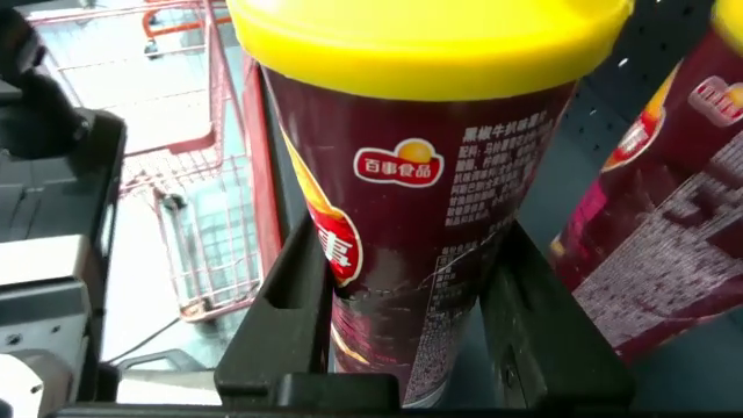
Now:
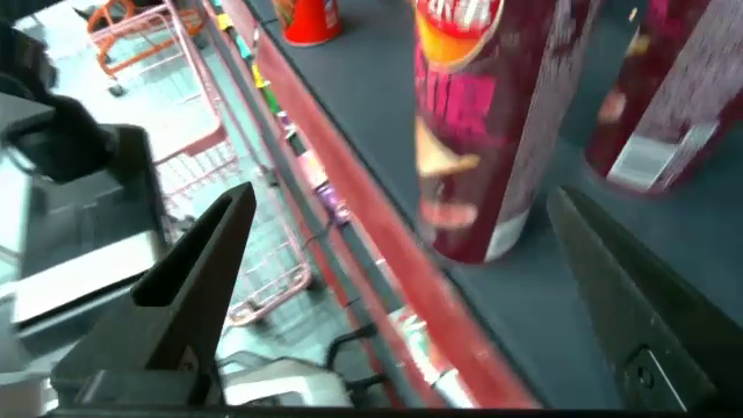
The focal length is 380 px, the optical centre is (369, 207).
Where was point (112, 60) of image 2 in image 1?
[157, 23]
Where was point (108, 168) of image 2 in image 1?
[68, 157]
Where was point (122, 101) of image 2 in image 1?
[152, 64]
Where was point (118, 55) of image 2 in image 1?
[167, 19]
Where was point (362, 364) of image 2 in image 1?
hidden
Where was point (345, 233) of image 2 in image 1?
hidden
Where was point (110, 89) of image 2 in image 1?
[146, 51]
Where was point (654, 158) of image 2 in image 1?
hidden
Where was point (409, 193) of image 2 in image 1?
hidden
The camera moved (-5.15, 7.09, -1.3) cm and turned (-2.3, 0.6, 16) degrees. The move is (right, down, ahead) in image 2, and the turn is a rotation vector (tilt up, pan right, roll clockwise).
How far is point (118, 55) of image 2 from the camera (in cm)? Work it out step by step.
In image 1: (167, 19)
Lens distortion: small
With the camera's turn undone = (167, 19) rotated by (2.3, -0.6, -16) degrees = (111, 64)
Parallax in y = 64 - 55 = 9 px, too small to triangulate
Depth by eye ~ 222.9 cm
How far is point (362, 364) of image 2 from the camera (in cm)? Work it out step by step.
In image 1: hidden, so can't triangulate
Depth by eye ~ 106.9 cm
